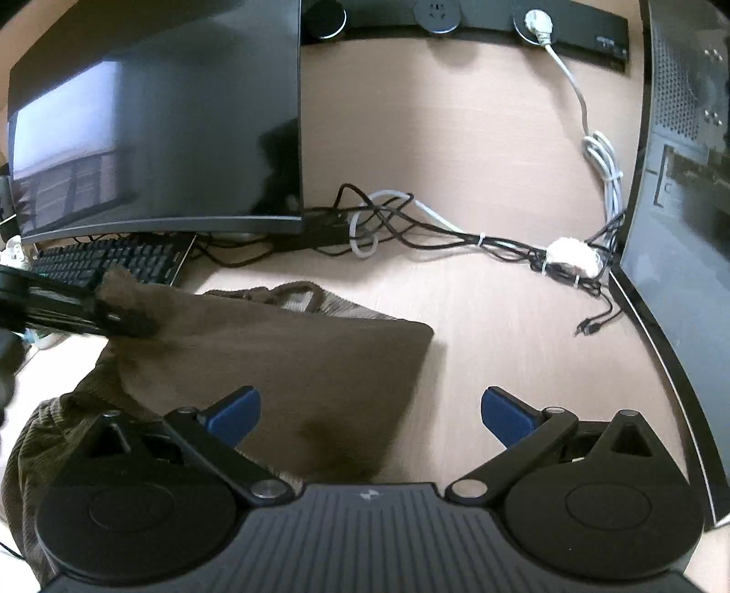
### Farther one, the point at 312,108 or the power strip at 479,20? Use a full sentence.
Of the point at 312,108 and the power strip at 479,20, the more distant from the viewpoint is the point at 312,108.

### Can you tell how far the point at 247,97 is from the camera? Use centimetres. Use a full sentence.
From the viewpoint of this photo, the point at 247,97 is 24.8 cm away.

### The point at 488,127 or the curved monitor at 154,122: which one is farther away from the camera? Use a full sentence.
Given the point at 488,127 and the curved monitor at 154,122, the farther one from the lens is the point at 488,127.

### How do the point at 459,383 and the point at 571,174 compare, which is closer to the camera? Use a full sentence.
From the camera's viewpoint, the closer of the point at 459,383 and the point at 571,174 is the point at 459,383.

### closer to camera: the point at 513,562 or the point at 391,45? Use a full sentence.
Of the point at 513,562 and the point at 391,45, nearest the camera position is the point at 513,562.

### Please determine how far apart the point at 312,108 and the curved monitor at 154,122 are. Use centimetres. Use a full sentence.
Measured in 3D, the distance from the point at 312,108 to the curved monitor at 154,122 is 22.5 cm.

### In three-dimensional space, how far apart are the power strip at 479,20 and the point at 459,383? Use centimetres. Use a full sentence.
The segment joining the power strip at 479,20 and the point at 459,383 has a length of 41.6 cm.

